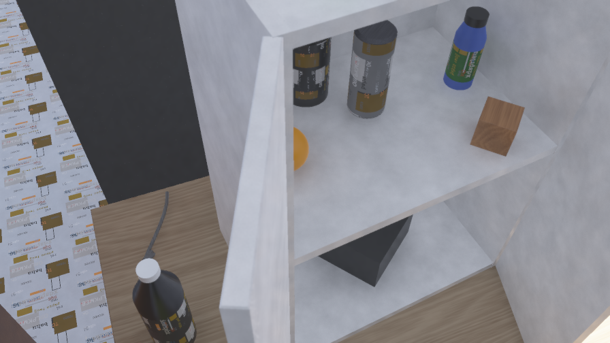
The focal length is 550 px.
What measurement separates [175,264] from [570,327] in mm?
638

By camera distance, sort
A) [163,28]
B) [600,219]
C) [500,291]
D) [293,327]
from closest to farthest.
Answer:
[600,219] < [293,327] < [500,291] < [163,28]

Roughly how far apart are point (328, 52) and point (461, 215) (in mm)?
459

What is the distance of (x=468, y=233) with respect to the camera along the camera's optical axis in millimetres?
1018

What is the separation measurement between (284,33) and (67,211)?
6.649 feet

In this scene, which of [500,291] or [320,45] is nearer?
[320,45]

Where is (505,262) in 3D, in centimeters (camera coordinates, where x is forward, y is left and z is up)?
(94.6, -34.2, -15.5)

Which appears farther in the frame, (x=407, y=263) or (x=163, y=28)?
(x=163, y=28)

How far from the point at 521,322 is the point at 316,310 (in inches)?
13.16

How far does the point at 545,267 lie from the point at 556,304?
5.5 centimetres

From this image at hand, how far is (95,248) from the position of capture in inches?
81.33

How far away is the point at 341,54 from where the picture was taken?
2.773 feet

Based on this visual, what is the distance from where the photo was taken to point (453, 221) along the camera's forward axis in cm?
103.3

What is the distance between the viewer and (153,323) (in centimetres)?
79.0

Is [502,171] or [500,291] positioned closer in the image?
[502,171]

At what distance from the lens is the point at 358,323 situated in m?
0.905

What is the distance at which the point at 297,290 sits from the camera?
940mm

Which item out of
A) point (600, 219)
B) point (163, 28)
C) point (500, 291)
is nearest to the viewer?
point (600, 219)

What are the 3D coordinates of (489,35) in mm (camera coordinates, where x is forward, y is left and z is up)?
(783, -261, 193)

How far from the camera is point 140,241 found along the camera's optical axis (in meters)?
1.015

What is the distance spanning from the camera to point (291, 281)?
66.0 cm

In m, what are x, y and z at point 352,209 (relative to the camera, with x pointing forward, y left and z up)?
(0.668, -0.058, -0.046)

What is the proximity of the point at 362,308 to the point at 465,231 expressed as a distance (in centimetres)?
25.2
